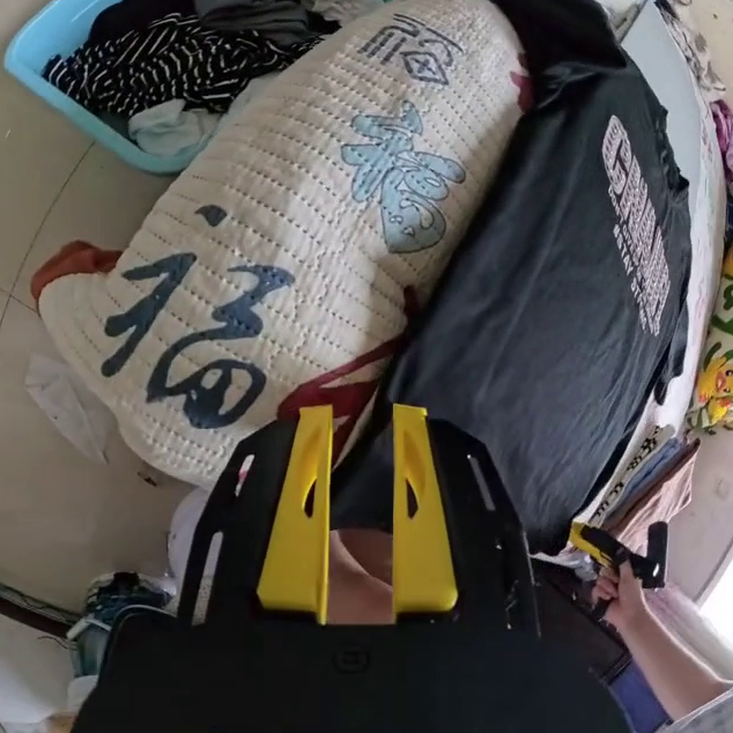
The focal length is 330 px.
Input: How far does the spot at (120, 346) lie from the point of view of this shot?
Output: approx. 141 mm
Input: The spot at (338, 156) — depth?
Output: approx. 161 mm
Input: How much distance separates the camera from the spot at (567, 384)?
Output: approx. 304 mm
Input: Estimate depth: the spot at (339, 354).
Output: approx. 183 mm
